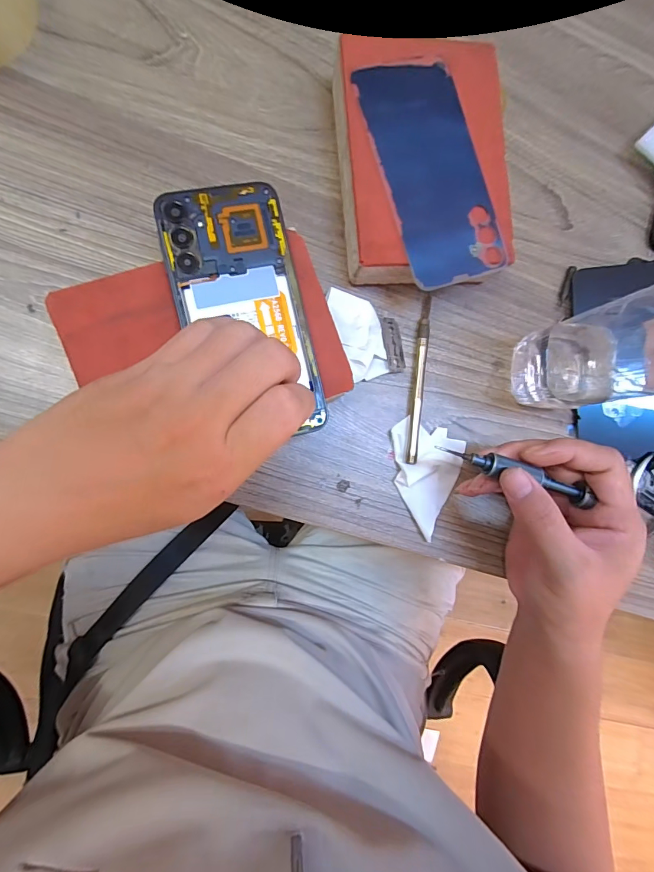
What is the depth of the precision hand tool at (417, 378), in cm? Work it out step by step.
Edge pixels: (426, 293), (409, 464)
Physical size parallel to the image plane ≈ 13.3 cm
Apparent size = √((426 - 409)² + (464 - 293)²) = 172 px
Focal length ≈ 390 px
Distance = focal length × physical size / apparent size = 390 × 13.3 / 172 = 30.2 cm
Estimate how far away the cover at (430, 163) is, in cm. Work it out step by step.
Edge pixels: (393, 65), (463, 282)
Physical size parallel to the image plane ≈ 16.1 cm
Apparent size = √((463 - 393)² + (282 - 65)²) = 228 px
Distance = focal length × physical size / apparent size = 390 × 16.1 / 228 = 27.5 cm
